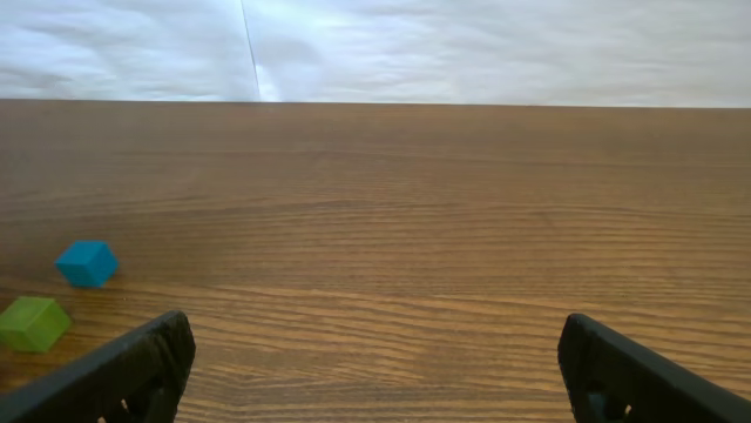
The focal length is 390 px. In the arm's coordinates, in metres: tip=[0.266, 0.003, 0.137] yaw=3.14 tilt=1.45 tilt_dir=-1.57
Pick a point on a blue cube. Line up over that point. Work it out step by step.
Blue cube: at (87, 263)
Where the gripper would land: below the image
Offset right in the image ≈ -0.229 m
Offset up in the image ≈ 0.155 m
Image right, in the arm's axes = (cos(yaw), sin(yaw)) = (cos(3.14), sin(3.14)) = (-1.000, 0.002)
Image up, in the arm's axes = (-sin(yaw), cos(yaw)) = (-0.002, -1.000)
Move = offset right × image right + offset up × image up = -0.229 × (-1.000, 0.002) + 0.155 × (-0.002, -1.000) = (0.229, -0.155) m
Target = tip + move = (0.266, 0.003) + (0.229, -0.155) = (0.495, -0.152) m
Length of the move = √(0.229² + (-0.155)²) = 0.277 m
Lined up to begin with (within 0.02 m)? 0.277 ≥ 0.02, so no
